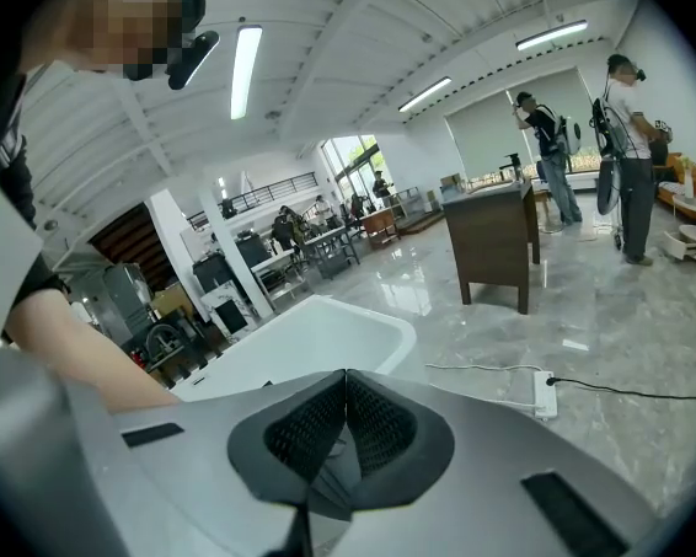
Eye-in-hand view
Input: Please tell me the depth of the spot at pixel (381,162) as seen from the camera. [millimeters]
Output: Approx. 5045 millimeters
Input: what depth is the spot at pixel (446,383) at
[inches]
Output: Approx. 31.1 inches
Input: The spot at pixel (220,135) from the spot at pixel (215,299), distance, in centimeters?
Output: Approx. 243.6 centimeters
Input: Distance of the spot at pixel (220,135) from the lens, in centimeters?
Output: Approx. 208.3 centimeters
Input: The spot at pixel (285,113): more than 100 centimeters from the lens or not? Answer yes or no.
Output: Yes
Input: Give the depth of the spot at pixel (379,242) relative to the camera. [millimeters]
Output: Approx. 3845 millimeters
